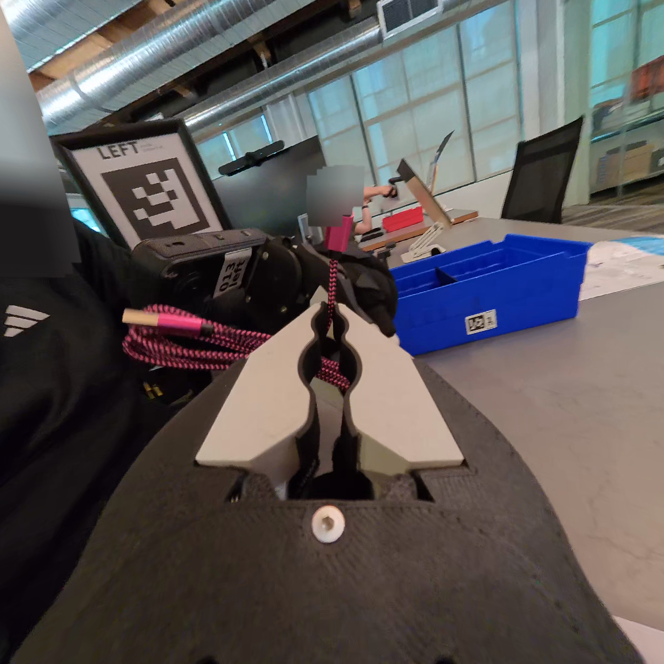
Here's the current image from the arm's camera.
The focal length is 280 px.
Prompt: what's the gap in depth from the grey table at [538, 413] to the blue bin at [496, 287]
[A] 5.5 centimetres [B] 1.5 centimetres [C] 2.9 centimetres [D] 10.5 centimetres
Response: D

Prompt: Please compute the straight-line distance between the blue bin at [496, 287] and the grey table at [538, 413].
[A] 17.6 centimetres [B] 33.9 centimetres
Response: A

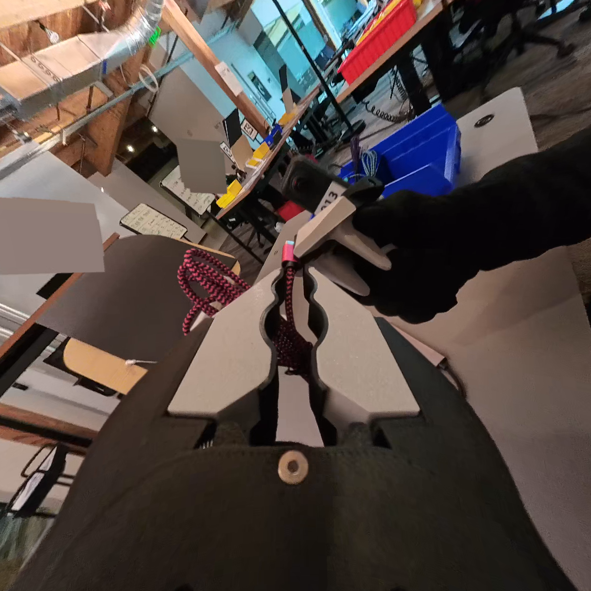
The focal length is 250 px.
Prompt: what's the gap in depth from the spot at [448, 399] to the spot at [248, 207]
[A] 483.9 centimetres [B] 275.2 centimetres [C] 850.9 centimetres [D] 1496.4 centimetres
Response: B

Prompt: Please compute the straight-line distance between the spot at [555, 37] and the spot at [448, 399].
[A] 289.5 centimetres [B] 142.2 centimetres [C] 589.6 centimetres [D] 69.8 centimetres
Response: A

